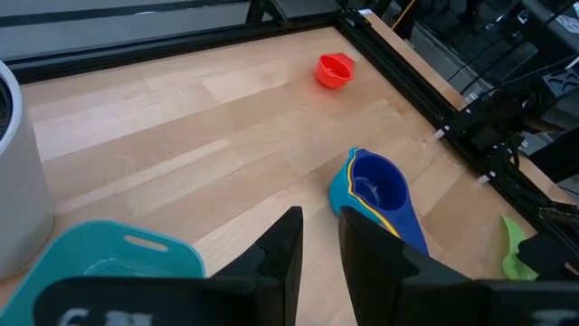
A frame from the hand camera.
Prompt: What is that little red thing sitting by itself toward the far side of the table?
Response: It looks like a small red plastic cup or scoop, perhaps a measuring cup.

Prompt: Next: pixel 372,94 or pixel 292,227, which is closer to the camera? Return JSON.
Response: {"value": "pixel 292,227"}

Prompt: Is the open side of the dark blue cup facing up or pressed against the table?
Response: Its open side is facing up, so you can see into it.

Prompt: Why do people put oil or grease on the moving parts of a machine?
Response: It reduces friction so that the parts move smoothly and wear out more slowly.

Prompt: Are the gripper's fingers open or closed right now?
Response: Slightly open, with a narrow gap

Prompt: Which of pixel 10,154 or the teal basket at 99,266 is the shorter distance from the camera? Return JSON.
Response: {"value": "pixel 10,154"}

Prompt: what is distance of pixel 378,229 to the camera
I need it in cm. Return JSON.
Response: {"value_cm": 8.4}

